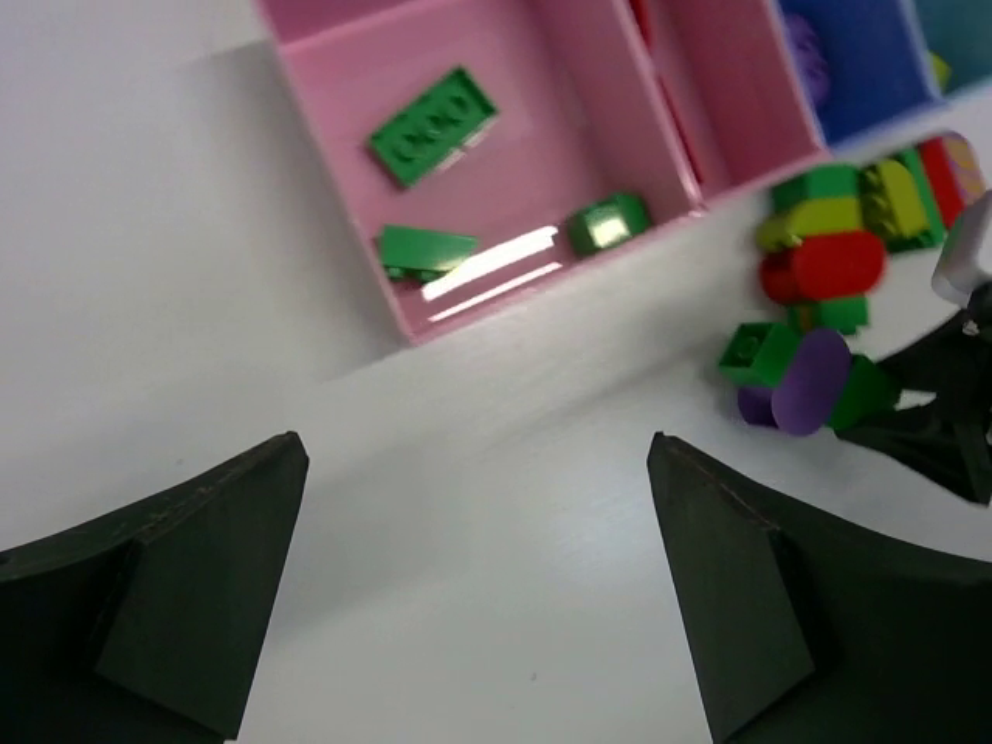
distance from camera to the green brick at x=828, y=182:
344 mm
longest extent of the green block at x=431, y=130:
65 mm
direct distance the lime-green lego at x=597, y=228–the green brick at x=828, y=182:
146 mm
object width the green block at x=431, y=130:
36 mm
